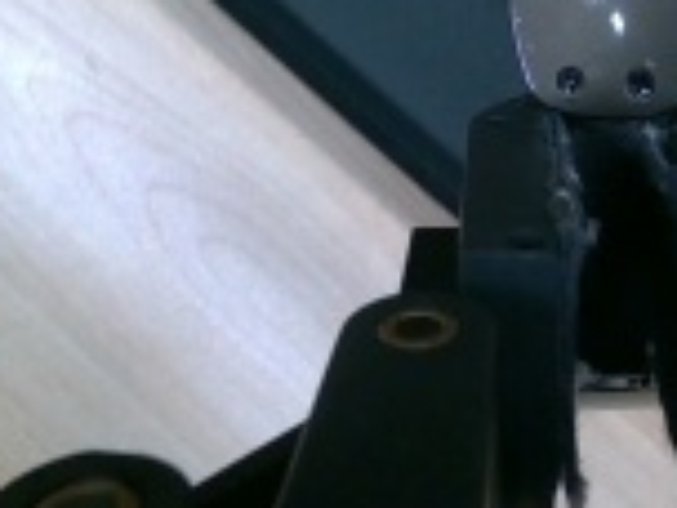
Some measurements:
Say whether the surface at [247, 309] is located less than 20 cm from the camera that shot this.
no
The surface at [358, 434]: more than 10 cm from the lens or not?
no
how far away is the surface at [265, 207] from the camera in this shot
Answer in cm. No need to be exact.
approximately 28 cm
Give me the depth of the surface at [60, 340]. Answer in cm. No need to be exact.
approximately 30 cm
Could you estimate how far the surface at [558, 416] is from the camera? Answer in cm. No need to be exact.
approximately 8 cm
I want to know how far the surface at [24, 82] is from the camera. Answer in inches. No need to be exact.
approximately 11 in
